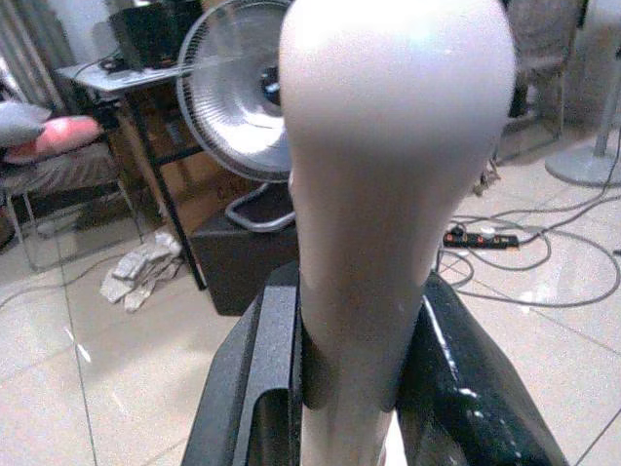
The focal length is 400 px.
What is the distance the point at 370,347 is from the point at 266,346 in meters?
0.017

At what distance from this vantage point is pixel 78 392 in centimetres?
98.4

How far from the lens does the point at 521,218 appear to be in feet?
4.259

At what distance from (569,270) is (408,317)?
1.234 meters

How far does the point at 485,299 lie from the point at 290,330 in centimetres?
109.2

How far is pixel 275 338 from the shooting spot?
0.211 feet

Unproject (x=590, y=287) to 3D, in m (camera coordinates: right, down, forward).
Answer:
(0.733, 0.142, 1.017)

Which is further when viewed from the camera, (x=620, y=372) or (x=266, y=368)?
(x=620, y=372)

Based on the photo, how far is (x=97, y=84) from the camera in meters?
1.041

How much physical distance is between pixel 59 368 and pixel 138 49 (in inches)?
35.21

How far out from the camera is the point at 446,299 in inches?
2.80

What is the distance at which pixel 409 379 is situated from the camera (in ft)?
0.231

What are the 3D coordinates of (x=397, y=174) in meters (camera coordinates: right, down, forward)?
(0.012, -0.008, 0.054)

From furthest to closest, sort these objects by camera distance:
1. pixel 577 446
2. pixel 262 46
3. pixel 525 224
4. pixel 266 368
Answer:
pixel 525 224 > pixel 262 46 > pixel 577 446 > pixel 266 368

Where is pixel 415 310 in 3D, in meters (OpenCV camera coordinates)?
(0.017, 0.013, 0.064)

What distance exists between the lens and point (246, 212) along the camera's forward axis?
1.008m

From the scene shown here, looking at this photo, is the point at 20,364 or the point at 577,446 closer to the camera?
the point at 577,446

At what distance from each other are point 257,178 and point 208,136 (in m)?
0.144

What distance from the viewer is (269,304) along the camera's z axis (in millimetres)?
72

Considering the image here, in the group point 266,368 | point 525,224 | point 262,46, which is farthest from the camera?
point 525,224

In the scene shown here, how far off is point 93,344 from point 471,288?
3.518 feet

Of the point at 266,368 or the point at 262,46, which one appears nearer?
the point at 266,368

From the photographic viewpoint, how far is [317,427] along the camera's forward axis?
0.082m
